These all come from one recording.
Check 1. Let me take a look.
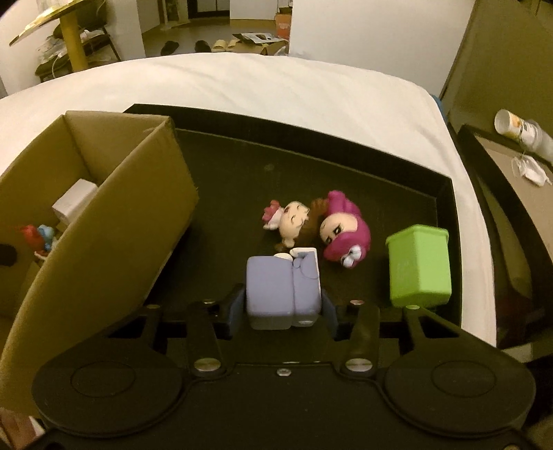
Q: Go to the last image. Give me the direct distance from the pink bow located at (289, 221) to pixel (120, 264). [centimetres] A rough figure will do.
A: about 12 centimetres
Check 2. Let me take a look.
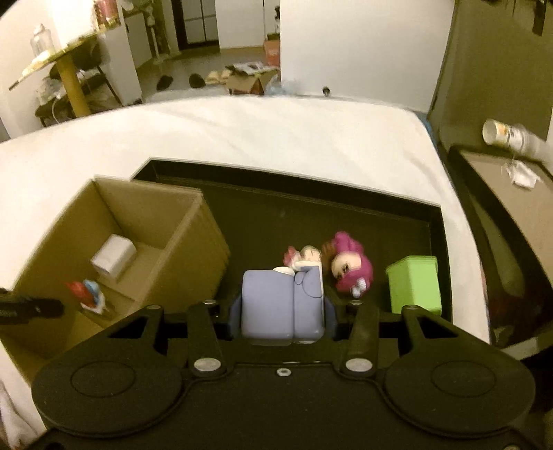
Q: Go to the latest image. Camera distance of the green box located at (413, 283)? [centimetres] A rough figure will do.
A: about 20 centimetres
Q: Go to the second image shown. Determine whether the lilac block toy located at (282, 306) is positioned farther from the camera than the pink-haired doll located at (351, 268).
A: no
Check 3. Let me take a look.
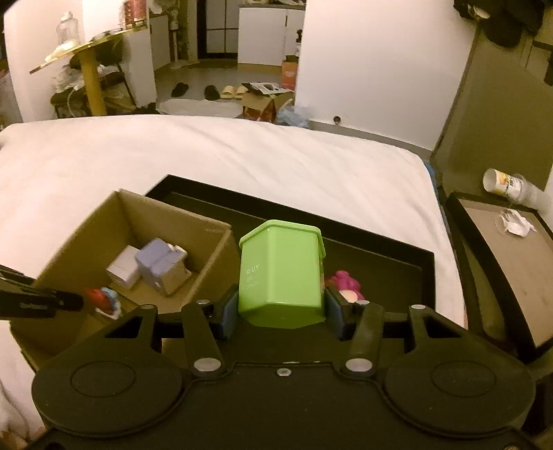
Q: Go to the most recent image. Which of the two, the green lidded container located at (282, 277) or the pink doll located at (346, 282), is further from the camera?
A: the pink doll
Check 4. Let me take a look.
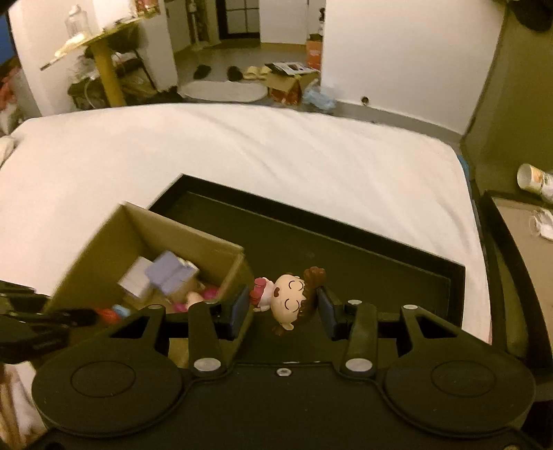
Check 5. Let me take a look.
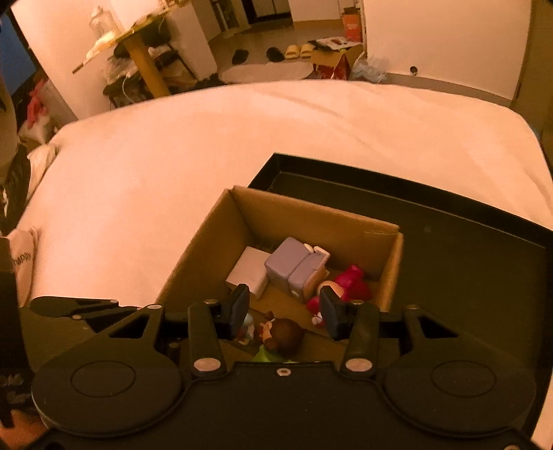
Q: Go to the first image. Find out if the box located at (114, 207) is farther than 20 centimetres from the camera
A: no
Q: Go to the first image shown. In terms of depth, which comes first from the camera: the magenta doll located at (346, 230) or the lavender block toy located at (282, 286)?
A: the lavender block toy
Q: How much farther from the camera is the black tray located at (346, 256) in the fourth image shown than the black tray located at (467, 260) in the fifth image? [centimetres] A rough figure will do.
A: 7 centimetres
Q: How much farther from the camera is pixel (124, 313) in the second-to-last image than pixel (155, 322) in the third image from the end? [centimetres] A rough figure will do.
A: 15 centimetres
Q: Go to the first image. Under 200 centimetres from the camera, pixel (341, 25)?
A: yes
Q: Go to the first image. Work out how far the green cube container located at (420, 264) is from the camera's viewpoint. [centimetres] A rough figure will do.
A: about 16 centimetres
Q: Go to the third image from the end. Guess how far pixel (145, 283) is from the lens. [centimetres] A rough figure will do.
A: about 27 centimetres
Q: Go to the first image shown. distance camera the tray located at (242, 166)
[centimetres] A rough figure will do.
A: about 27 centimetres
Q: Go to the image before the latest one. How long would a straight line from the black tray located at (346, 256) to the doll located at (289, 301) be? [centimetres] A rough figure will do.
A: about 21 centimetres
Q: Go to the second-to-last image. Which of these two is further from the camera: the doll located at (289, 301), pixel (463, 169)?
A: pixel (463, 169)
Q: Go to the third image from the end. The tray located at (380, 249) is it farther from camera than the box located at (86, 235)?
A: yes
